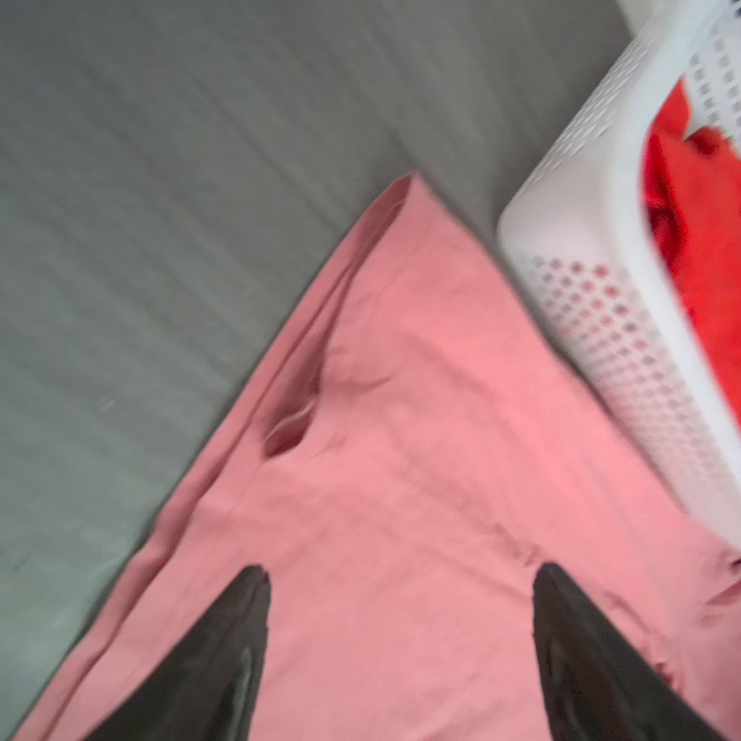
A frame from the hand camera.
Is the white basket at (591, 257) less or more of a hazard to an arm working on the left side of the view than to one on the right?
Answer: less
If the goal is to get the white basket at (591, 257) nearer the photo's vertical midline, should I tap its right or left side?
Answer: right
